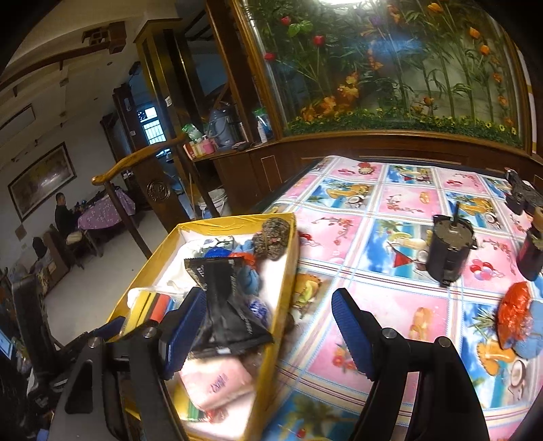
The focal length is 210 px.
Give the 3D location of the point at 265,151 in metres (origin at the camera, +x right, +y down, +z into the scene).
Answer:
(-0.019, -0.611, 1.450)

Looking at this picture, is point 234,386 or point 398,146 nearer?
point 234,386

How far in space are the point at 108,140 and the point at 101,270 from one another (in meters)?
3.102

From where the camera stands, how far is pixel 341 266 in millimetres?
267

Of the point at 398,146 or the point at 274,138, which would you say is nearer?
the point at 398,146

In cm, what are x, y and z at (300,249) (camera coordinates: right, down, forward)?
(5.1, 2.4, 32.1)

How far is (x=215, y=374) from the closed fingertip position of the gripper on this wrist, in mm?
94

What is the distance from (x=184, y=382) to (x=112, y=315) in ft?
0.559

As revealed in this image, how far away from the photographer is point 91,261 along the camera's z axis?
2.563m

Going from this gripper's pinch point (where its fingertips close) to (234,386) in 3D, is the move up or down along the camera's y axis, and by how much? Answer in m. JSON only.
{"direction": "down", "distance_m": 0.087}

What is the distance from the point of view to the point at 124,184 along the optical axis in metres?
3.707

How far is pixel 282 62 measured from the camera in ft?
3.510

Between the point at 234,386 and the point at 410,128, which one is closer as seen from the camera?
the point at 234,386

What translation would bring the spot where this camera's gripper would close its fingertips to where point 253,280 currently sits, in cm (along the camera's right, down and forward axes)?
(-2.0, 2.1, 12.8)

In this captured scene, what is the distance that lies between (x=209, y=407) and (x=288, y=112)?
159.5 cm

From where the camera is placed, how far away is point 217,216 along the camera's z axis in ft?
3.255

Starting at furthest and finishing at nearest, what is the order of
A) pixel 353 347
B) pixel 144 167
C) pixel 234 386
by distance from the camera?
pixel 144 167
pixel 234 386
pixel 353 347

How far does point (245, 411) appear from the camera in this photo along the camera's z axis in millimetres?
139

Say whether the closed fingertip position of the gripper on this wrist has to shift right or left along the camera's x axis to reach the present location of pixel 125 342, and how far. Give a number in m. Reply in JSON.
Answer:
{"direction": "left", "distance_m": 0.061}

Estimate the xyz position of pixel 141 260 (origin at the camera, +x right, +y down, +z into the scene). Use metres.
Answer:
(-1.485, 0.304, 2.116)

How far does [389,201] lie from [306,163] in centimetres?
114.1

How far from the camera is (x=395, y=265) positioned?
0.236m

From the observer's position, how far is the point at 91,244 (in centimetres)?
260.9

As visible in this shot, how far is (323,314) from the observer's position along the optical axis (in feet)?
0.705

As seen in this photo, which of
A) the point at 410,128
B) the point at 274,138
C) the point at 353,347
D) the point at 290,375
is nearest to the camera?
the point at 353,347

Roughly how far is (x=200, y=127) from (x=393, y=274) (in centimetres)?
223.4

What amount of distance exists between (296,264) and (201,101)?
227.3cm
